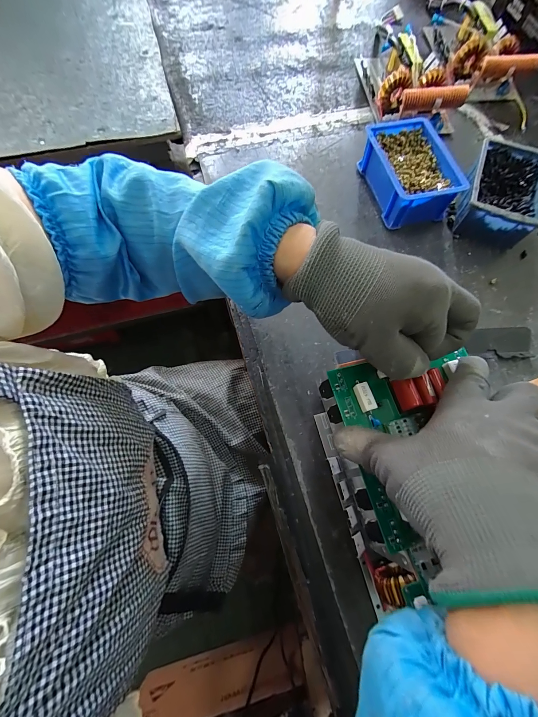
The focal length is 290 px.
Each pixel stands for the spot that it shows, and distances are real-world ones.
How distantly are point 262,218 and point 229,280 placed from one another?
0.135ft

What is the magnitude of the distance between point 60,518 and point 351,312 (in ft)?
0.692

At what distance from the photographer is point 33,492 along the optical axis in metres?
0.159

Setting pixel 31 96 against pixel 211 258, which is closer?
pixel 211 258

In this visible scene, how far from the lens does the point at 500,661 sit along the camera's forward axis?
95mm

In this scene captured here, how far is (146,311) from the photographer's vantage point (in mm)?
902

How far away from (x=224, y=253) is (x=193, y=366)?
0.358m

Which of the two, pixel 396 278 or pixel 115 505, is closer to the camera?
pixel 396 278

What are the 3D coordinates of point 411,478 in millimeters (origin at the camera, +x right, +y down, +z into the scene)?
(76, 64, 149)

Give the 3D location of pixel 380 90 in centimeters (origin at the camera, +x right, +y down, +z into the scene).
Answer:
(18.7, -44.2, 49.3)

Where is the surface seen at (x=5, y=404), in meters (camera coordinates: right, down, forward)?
(-0.151, 0.027, 0.170)

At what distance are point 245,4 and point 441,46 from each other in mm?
410

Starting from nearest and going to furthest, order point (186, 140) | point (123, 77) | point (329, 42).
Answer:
point (186, 140) < point (123, 77) < point (329, 42)

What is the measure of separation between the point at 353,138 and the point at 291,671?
1117 millimetres

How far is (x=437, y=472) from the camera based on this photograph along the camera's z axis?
0.142m

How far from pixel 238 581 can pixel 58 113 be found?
118.6cm

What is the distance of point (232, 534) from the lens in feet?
1.406

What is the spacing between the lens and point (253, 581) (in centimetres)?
86.6

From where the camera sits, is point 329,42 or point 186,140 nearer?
point 186,140

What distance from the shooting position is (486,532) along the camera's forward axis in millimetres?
113

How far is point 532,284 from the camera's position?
0.400 metres

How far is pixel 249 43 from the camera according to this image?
22.46 inches

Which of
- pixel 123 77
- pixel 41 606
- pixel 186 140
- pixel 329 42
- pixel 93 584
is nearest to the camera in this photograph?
pixel 41 606
